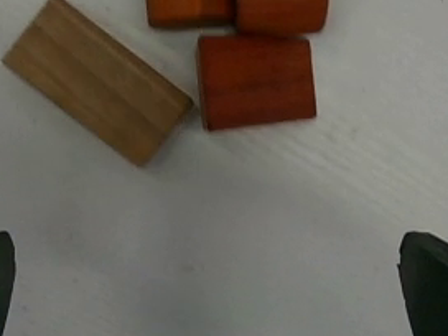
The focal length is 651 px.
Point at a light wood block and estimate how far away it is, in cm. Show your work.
Location: (96, 78)
Endpoints: (26, 26), (169, 138)
Size in pixels = sqrt((169 - 26)^2 + (138 - 26)^2) = 182 px
Real size ≈ 5.9 cm
Distance from the camera = focal length * real size / size in pixels = 651 * 5.9 / 182 = 21.1 cm
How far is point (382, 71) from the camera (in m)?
0.235
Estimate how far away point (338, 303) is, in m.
0.238
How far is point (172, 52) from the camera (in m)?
0.227
